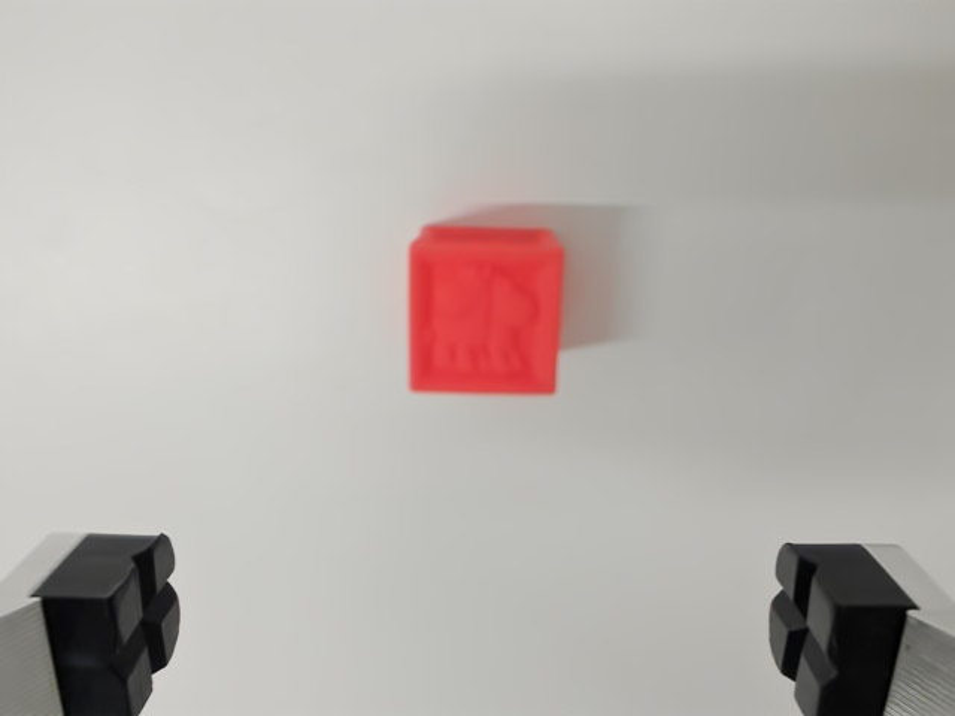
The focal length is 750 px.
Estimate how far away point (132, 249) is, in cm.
31.2
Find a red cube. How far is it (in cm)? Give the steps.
Position in the image: (485, 284)
Edges: (411, 308), (560, 311)
Span in the image = sqrt((560 - 411)^2 + (311 - 308)^2) = 149 px
Physical span ≈ 5.3 cm
Distance = focal length * physical span / span in the image = 750 * 5.3 / 149 = 26.7 cm
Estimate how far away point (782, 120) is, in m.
0.296
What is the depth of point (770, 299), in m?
0.316
